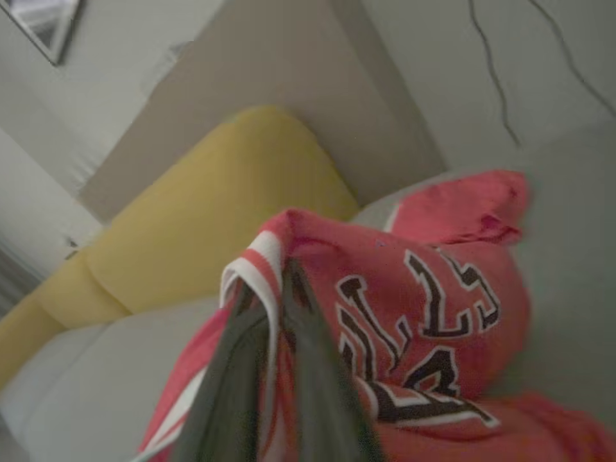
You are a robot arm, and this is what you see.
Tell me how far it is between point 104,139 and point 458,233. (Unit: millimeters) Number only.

1772

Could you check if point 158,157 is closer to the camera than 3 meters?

yes

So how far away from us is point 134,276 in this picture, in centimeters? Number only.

112.2

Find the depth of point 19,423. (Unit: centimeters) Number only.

103.6

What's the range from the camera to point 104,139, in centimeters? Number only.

154.9

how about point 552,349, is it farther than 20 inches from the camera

no

